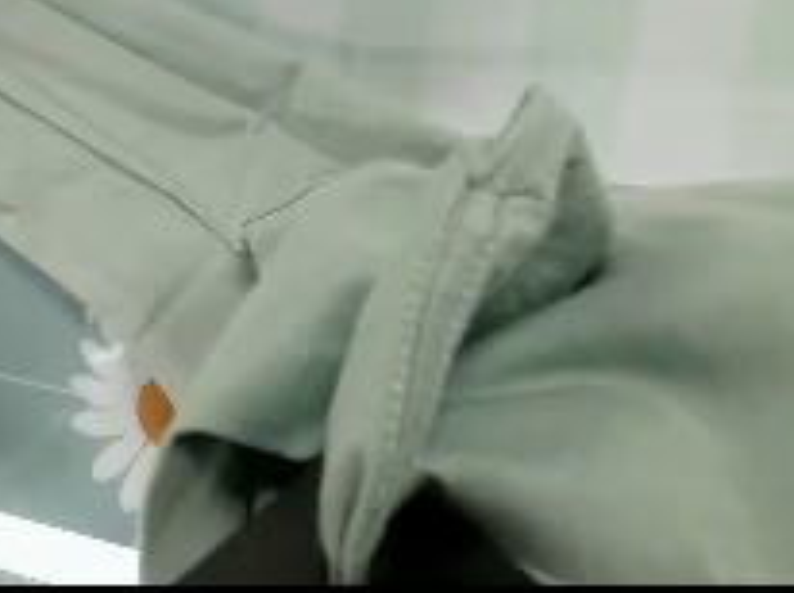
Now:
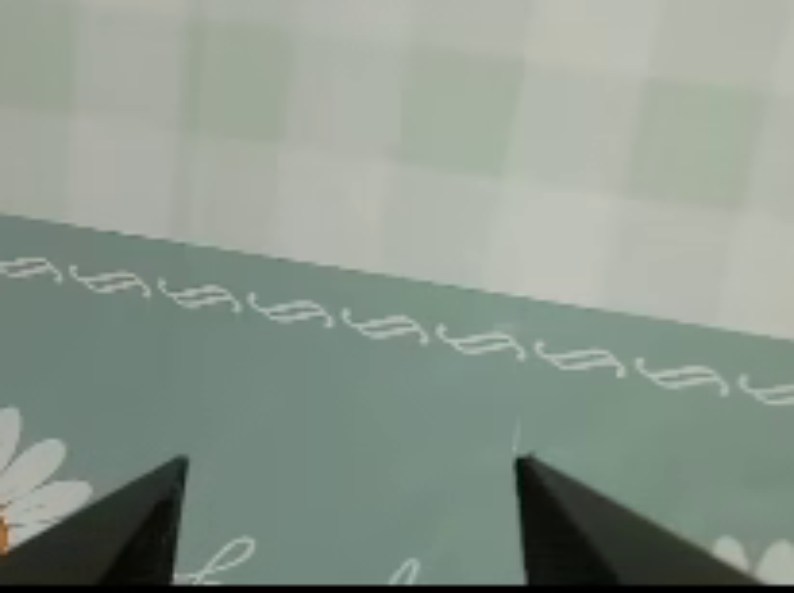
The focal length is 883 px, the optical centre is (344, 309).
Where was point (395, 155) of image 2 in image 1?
[516, 57]
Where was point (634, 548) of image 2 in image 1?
on the gripper
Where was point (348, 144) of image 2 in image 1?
[475, 50]
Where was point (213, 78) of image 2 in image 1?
[359, 2]
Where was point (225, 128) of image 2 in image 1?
[369, 45]
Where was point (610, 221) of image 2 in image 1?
[723, 102]
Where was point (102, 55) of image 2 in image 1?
out of view
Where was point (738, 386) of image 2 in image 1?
out of view
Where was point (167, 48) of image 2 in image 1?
out of view
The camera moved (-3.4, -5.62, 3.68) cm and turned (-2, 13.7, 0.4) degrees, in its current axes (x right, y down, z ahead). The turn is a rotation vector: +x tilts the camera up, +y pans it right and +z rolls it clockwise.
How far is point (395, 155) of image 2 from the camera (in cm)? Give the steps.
Match in image 1: (516, 57)
Lens distortion: small
With the camera's turn undone = (516, 57) rotated by (2, -13.7, -0.4) degrees = (302, 27)
Parallax in y = 27 - 155 = -128 px
Pixels from centre = 27 - 309 = -282 px
Depth = (focal length · move down - pixels from centre · move ahead) / parallax = (883 · (-5.62) - (-282) · 3.68) / (-128) = (-4962.46 - (-1037.76)) / (-128) = -3924.7 / (-128) = 30.7 cm
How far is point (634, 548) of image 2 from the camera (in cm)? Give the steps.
Match in image 1: it moves with the camera, so can't triangulate
Depth by eye ≈ 14.4 cm
